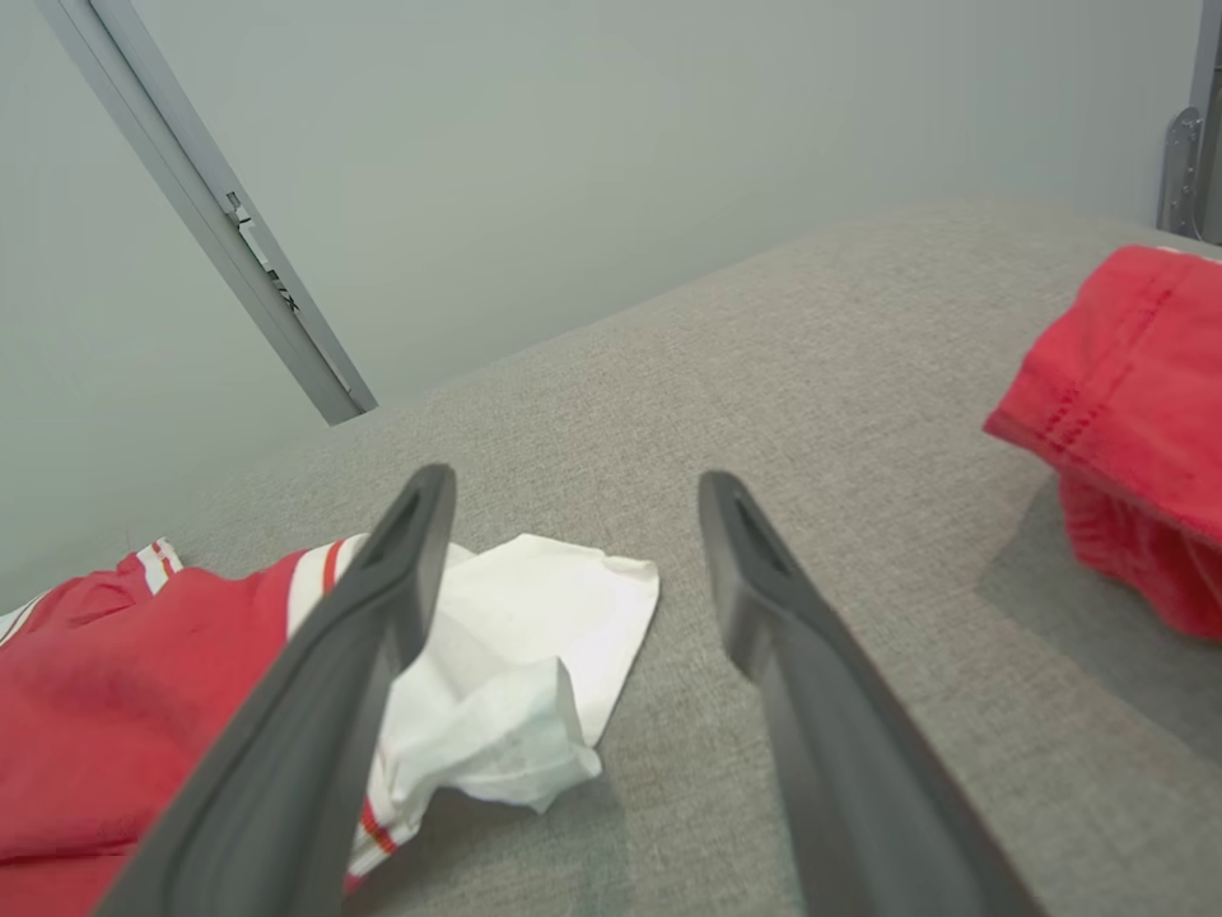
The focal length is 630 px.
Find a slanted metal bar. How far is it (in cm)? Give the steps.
Location: (204, 215)
Edges: (182, 220), (240, 183)
Span in pixels = √((240 − 182)² + (220 − 183)²) = 69 px
Real span ≈ 6.7 cm
Depth = focal length × real span ÷ span in pixels = 630 × 6.7 ÷ 69 = 61.2 cm
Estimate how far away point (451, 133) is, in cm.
59.3
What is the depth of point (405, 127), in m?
0.586
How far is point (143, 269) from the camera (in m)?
0.615
